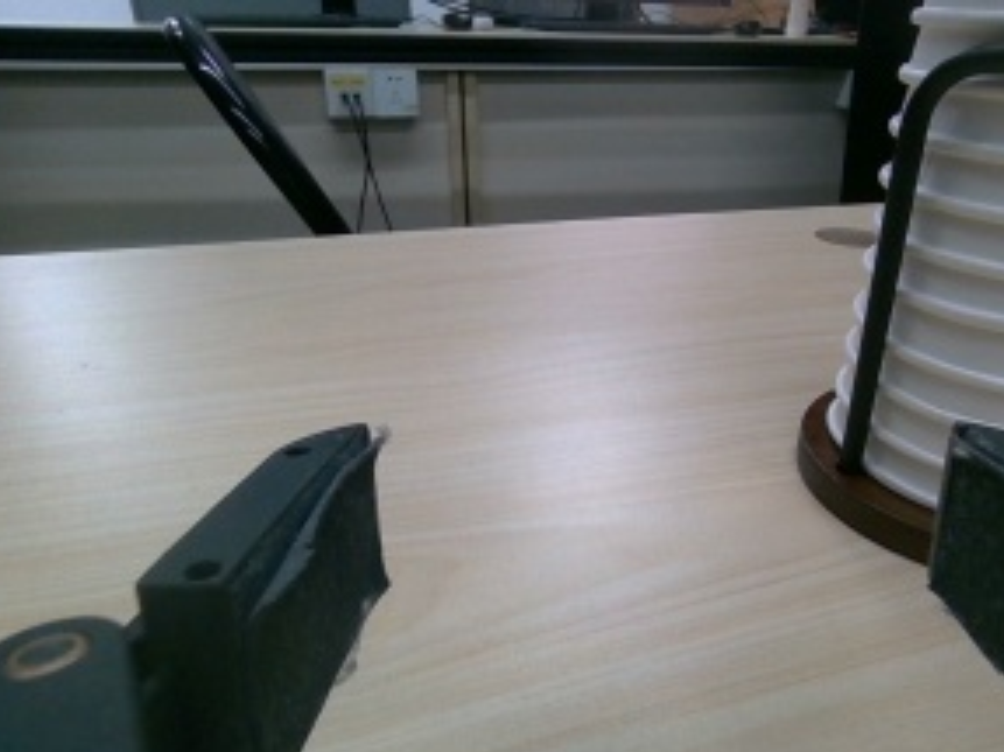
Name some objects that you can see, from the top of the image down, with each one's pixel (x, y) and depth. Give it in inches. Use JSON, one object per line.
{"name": "black metal pole", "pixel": [886, 36], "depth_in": 53.4}
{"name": "white power socket", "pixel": [383, 92], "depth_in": 57.2}

